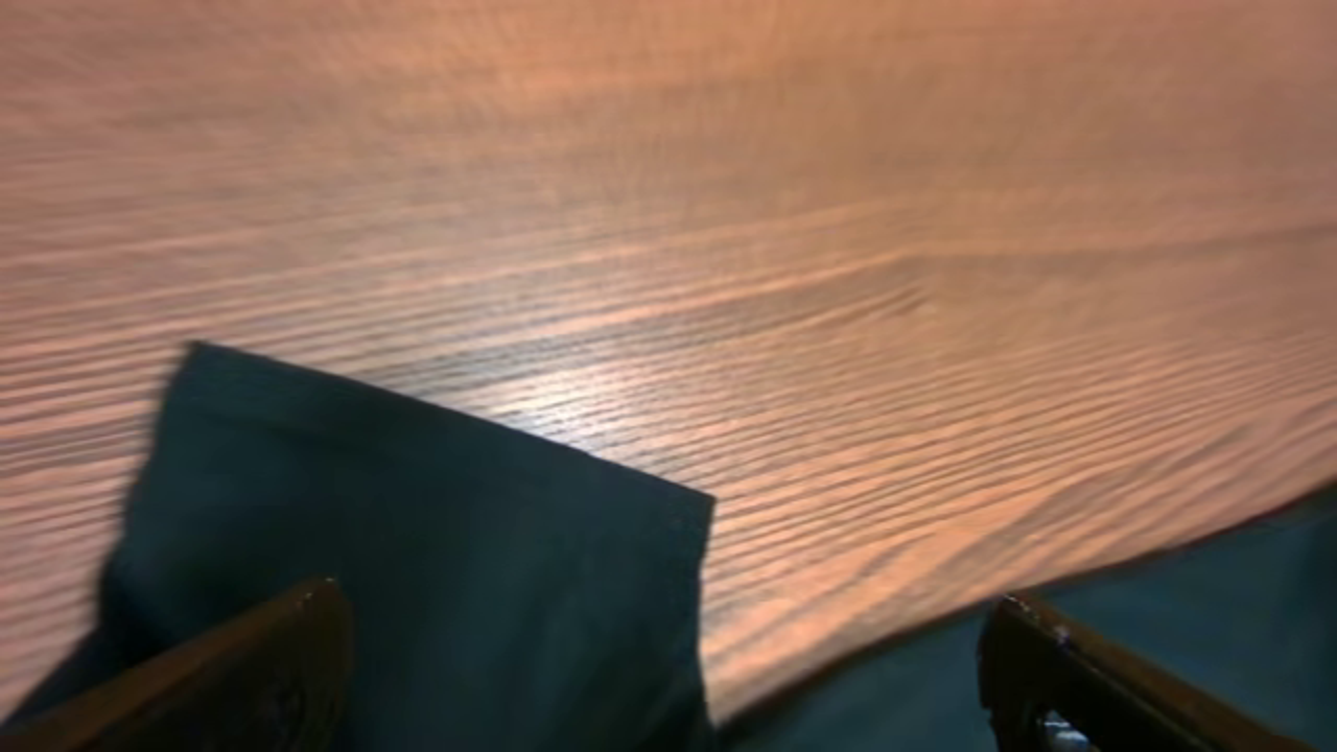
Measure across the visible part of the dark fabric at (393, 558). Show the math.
Actual size ≈ 15.5 cm
Opposite edges: (123, 532), (699, 588)
Size in pixels = √((699 - 123)² + (588 - 532)²) = 579 px
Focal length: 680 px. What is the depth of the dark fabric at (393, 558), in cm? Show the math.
Depth = focal length × actual size / size in pixels = 680 × 15.5 / 579 = 18.2 cm
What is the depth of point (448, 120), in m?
0.217
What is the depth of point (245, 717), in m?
0.074
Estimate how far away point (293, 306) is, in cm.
19.1
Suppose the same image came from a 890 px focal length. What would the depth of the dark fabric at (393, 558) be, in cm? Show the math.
Depth = focal length × actual size / size in pixels = 890 × 15.5 / 579 = 23.8 cm
